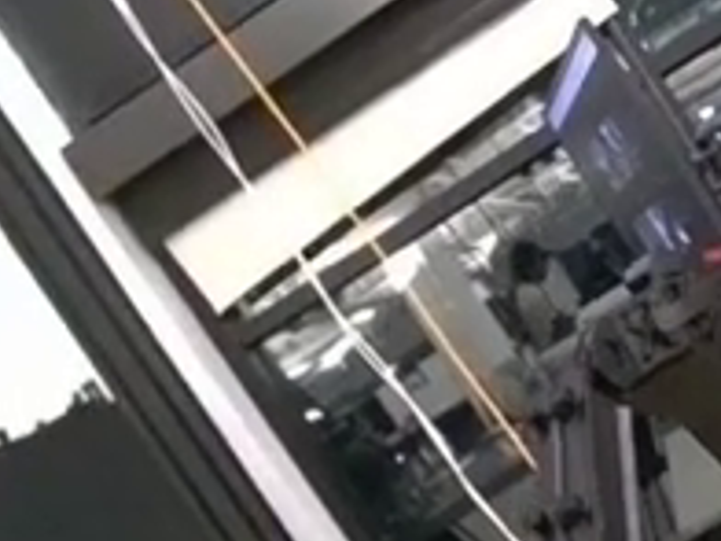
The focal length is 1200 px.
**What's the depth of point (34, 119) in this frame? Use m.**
4.120 m

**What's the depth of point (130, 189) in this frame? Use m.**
4.111 m

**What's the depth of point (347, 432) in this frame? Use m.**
4.237 m

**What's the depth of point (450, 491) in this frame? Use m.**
4.151 m

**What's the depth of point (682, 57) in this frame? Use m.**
3.655 m

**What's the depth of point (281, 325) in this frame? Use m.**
4.177 m

